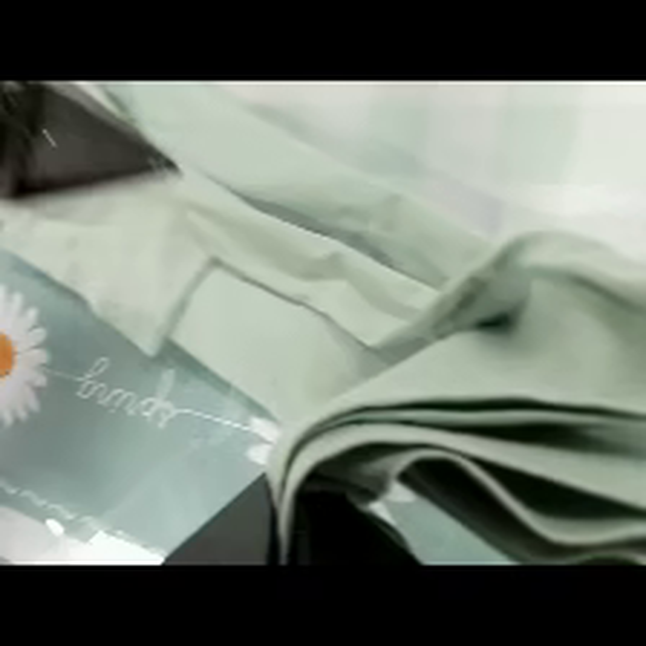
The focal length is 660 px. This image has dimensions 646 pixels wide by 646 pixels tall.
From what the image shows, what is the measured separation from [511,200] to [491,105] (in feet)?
0.174

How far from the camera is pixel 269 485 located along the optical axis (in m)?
0.179

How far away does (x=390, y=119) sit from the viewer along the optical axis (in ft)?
1.285

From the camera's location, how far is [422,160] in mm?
385

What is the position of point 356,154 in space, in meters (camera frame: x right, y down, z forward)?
(0.046, -0.125, 0.405)

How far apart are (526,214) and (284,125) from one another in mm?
164

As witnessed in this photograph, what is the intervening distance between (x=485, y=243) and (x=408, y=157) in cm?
7.1

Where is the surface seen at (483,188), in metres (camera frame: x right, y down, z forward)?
(0.113, -0.095, 0.368)

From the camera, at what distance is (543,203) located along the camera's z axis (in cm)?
35.3

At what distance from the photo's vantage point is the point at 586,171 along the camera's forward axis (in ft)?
1.121

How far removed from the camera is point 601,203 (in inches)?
13.39

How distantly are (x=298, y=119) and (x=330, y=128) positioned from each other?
0.077ft

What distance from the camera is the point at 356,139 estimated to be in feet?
1.327

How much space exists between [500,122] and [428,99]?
0.044 meters

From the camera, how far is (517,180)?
359 mm

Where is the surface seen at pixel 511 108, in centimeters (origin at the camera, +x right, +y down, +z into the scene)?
(12.4, -13.5, 35.6)

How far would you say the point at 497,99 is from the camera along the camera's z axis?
1.178ft

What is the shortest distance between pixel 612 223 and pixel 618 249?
0.014 meters
